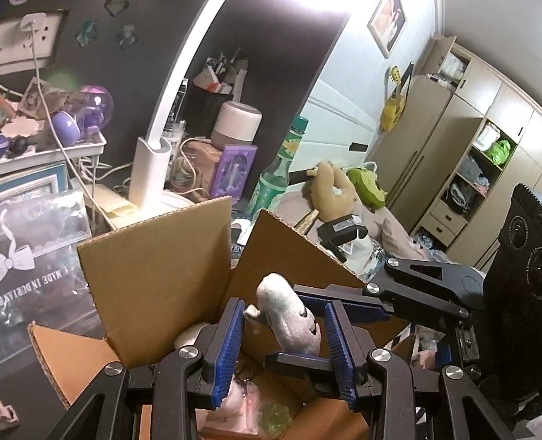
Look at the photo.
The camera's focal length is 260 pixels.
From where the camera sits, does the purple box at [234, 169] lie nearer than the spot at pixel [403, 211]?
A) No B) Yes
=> B
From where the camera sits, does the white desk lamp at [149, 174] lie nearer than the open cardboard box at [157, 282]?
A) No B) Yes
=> A
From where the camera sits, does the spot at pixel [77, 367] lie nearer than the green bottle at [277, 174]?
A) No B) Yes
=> B
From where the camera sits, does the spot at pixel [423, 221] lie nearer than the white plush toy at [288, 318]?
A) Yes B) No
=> B
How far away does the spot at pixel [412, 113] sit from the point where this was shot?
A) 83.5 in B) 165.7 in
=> A
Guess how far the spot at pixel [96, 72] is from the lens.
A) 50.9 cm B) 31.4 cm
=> B
